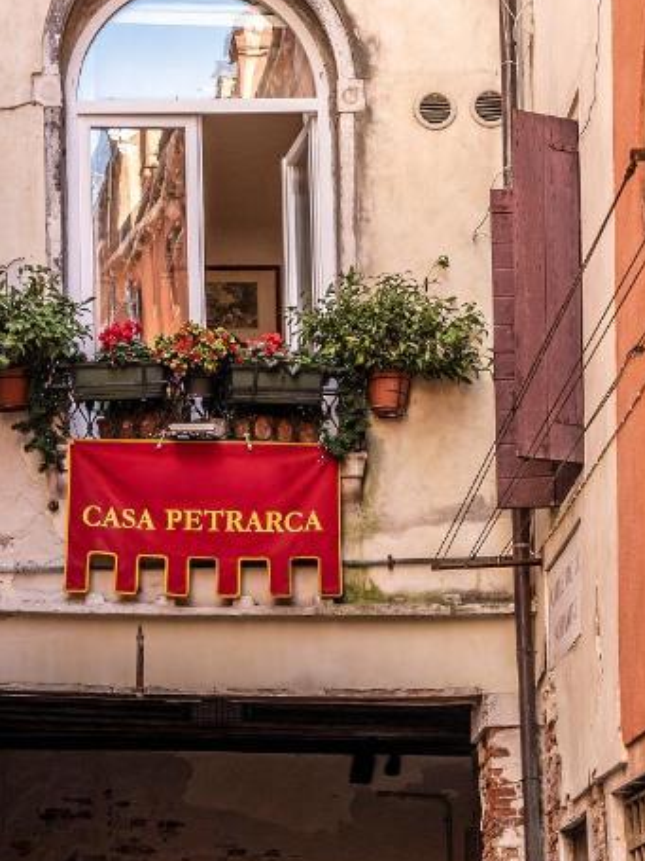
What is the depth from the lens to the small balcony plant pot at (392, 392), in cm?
1053.1
